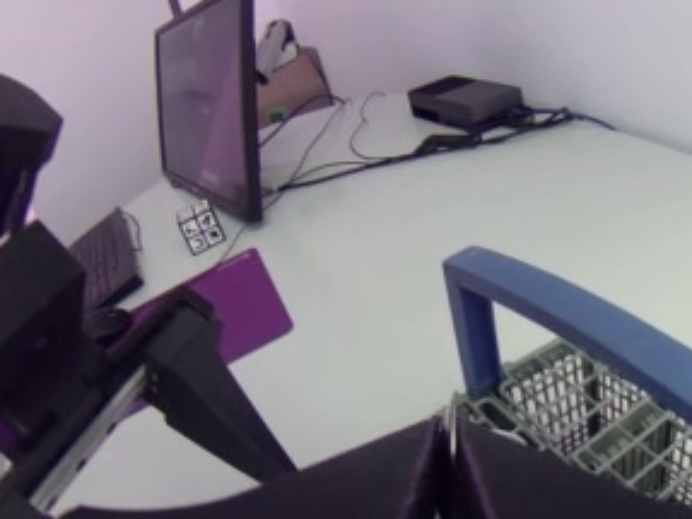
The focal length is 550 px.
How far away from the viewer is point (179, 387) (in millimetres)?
203

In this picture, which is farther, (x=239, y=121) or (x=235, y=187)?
(x=235, y=187)

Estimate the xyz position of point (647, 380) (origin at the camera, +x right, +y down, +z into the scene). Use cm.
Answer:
(7.8, 3.2, 12.5)

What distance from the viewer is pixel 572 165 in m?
0.71

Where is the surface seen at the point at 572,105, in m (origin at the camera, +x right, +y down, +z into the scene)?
(0.381, -0.273, 0.862)

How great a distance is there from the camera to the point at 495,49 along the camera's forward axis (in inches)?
39.51

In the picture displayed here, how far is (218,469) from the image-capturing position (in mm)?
451

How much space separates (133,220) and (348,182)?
1.798 feet

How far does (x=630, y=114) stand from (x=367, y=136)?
0.53 meters

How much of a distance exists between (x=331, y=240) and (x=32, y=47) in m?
2.05

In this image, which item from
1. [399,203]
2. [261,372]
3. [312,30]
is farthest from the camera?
[312,30]

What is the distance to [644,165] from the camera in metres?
0.66

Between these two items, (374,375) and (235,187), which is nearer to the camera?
(374,375)

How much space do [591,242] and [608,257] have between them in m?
0.04

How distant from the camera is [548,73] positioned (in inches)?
34.92

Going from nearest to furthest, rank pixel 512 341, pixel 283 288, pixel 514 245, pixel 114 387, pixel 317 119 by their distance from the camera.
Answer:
pixel 114 387
pixel 512 341
pixel 514 245
pixel 283 288
pixel 317 119

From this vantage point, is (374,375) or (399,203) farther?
(399,203)

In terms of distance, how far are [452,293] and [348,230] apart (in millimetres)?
532

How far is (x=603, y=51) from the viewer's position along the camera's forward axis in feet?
2.40

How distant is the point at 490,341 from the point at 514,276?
0.07 m

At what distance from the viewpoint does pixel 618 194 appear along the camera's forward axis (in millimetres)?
616

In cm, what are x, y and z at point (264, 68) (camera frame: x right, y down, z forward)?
(-19.3, -41.9, 116.0)

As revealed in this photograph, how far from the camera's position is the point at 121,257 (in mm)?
919
